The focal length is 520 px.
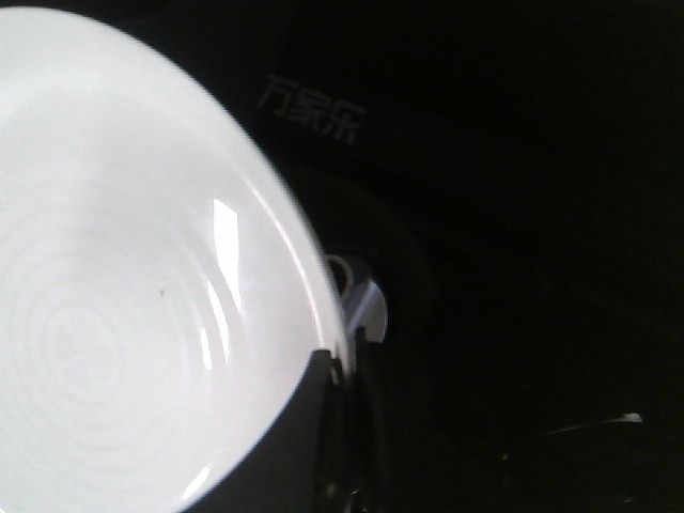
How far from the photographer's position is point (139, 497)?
14.5 cm

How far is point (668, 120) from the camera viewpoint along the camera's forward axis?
0.172 meters

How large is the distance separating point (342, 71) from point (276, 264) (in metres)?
0.108

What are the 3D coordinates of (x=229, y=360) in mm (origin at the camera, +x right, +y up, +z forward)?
(-28, -30, 134)

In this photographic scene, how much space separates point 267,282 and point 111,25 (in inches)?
6.96

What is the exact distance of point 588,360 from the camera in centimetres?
17.2

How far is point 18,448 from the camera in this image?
152 millimetres

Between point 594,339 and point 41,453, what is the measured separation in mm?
171

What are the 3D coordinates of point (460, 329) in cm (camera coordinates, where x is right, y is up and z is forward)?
(4.3, -3.0, 18.4)

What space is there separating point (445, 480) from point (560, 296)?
0.126 metres

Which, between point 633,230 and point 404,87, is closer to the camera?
point 633,230

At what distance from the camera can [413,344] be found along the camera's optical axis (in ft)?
0.619

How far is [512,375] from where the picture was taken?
0.179 meters

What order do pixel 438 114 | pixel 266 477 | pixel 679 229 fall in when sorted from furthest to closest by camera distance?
pixel 438 114 > pixel 679 229 > pixel 266 477

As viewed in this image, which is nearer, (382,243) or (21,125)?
(21,125)

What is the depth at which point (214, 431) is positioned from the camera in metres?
0.138

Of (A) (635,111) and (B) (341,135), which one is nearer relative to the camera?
(A) (635,111)

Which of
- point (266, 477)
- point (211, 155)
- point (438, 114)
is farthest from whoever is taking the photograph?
point (438, 114)

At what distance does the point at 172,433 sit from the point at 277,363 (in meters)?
0.037

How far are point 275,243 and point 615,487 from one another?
0.442 ft

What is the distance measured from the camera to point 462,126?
0.620 ft

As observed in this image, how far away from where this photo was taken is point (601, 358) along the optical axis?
17.1 centimetres

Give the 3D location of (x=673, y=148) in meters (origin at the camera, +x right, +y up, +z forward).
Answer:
(0.108, 0.031, 0.171)
